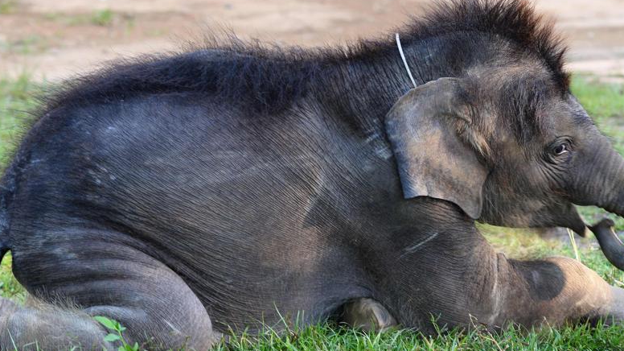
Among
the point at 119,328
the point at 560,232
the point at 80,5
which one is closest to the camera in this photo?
the point at 119,328

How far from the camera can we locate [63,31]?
2471 cm

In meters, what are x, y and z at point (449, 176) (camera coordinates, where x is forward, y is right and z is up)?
(8.87, 0.62, -0.01)

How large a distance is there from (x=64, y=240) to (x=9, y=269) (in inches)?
121

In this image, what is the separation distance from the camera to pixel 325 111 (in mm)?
9128

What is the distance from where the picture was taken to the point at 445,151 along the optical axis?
29.0 ft

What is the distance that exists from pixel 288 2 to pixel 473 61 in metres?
19.9

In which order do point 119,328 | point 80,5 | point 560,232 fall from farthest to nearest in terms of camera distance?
point 80,5 > point 560,232 > point 119,328

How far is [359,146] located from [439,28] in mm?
714

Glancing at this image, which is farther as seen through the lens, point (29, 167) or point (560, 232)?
point (560, 232)

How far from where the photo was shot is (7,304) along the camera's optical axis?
8152 mm

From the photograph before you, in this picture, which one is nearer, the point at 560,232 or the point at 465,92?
the point at 465,92

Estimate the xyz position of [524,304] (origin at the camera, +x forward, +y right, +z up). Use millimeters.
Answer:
(9210, 990, -601)

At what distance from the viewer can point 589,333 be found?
9174 millimetres

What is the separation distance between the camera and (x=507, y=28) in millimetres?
9136

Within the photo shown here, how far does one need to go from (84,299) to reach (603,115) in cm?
978

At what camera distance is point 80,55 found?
22.5m

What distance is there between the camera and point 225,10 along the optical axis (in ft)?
90.6

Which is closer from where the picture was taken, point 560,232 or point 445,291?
point 445,291

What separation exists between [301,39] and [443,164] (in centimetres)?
1549

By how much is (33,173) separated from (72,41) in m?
15.5

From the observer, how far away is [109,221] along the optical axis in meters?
8.46

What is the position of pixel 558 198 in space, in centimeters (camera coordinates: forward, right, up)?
(935, 116, -11)
